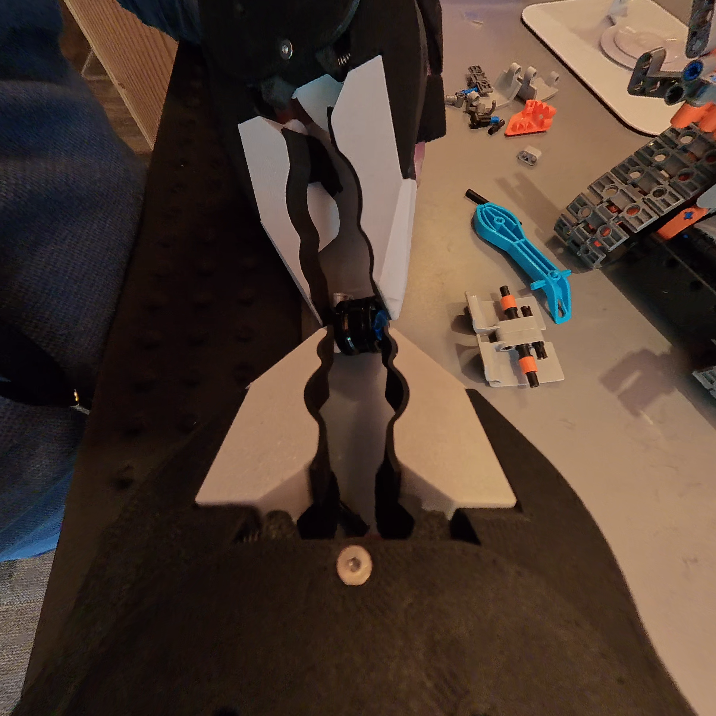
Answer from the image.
How do the tracked brick model at [635, 209] and the spot at [64, 141] compare, which is closer to the camera?
The spot at [64, 141].
Is the spot at [709, 101] nearer to the point the photo was taken from than the spot at [570, 42]? (yes/no)
Yes.
depth of the grey-and-orange brick assembly at [511, 341]
16.8 centimeters.
How far off is the grey counter at [581, 445] from whoever took this picture?
15.9 centimeters.
whats closer to the camera the spot at [546, 466] or the spot at [70, 634]
The spot at [70, 634].
how far away is the spot at [393, 502] from the camera in this shot
14.5 centimeters.
For this image, determine the depth of the spot at [111, 297].
15.7 centimeters.
